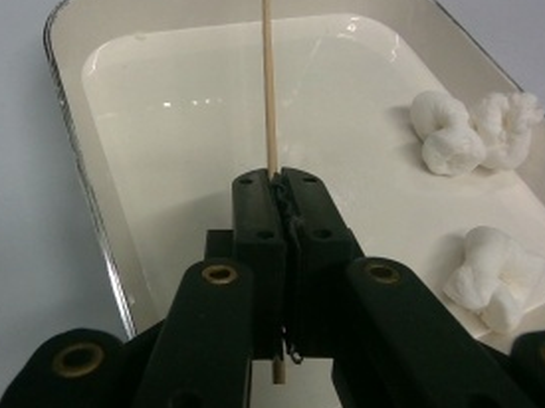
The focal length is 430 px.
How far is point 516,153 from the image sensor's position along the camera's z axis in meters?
0.15

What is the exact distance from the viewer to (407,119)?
163 mm

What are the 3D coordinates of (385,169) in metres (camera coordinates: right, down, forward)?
(0.037, -0.012, 0.147)

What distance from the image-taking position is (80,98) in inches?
4.92

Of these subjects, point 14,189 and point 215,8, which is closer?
point 14,189

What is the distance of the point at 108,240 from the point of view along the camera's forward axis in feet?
0.30

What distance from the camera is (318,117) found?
0.499 feet

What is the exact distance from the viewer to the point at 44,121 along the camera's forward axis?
125mm

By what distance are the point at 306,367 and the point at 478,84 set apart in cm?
12.5

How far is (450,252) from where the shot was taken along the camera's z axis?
13.6cm

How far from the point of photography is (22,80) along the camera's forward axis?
0.428 ft

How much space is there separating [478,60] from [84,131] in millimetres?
143

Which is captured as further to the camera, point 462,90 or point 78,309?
point 462,90

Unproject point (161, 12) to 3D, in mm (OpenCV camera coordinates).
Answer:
(-40, -68, 149)

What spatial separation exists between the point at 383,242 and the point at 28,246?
0.323ft

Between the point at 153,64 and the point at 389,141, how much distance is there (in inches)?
3.41

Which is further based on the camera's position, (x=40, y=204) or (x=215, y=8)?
(x=215, y=8)

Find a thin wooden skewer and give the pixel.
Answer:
(266, 64)
